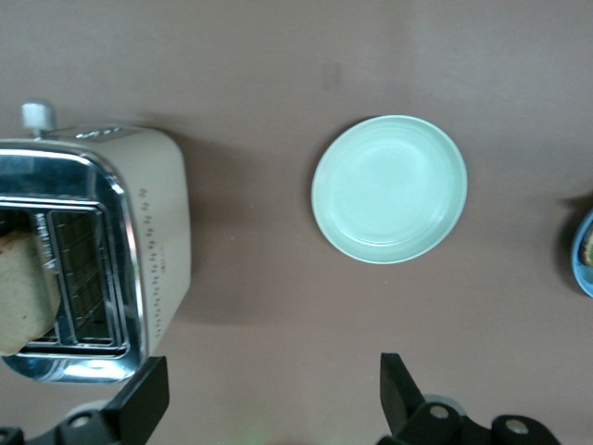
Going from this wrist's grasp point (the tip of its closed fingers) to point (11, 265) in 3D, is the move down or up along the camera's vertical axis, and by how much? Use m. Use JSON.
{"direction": "up", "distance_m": 0.028}

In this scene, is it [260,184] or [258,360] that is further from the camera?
[258,360]

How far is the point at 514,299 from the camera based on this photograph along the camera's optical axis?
0.551 m

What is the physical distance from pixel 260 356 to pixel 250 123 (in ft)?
1.202

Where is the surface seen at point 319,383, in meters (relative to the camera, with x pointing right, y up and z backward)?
(0.034, -0.266, -0.607)

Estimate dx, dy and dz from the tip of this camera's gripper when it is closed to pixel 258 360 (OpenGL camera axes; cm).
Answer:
(-5.8, -15.7, -42.4)

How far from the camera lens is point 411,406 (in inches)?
4.45

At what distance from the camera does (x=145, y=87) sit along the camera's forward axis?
17.24 inches

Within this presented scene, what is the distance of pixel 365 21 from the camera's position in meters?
0.415

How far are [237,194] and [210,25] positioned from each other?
20.5cm

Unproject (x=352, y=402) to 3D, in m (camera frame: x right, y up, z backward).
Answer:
(0.093, -0.308, -0.623)

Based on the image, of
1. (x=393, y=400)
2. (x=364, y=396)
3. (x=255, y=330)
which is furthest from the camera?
(x=364, y=396)

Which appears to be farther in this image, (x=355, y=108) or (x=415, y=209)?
(x=415, y=209)

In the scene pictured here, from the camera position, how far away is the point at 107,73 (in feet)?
1.416

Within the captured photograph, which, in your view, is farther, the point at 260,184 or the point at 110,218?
the point at 260,184

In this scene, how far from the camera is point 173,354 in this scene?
583 millimetres

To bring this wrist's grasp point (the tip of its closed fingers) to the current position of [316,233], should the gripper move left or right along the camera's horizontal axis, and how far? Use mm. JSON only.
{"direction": "right", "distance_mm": 34}

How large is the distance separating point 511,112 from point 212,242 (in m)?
0.432

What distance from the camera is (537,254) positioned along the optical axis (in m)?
0.524

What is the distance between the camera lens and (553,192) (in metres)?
0.491

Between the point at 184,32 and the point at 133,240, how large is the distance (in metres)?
0.258

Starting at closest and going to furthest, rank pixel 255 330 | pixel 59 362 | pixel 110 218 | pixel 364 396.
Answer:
pixel 110 218 → pixel 59 362 → pixel 255 330 → pixel 364 396

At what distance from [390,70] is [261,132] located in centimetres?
17.5

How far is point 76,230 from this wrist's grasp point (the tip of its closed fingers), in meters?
0.265

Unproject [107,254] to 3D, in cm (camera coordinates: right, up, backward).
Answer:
(-17.1, -2.5, -31.7)

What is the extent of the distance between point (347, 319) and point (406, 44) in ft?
1.278

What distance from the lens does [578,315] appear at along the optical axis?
1.846ft
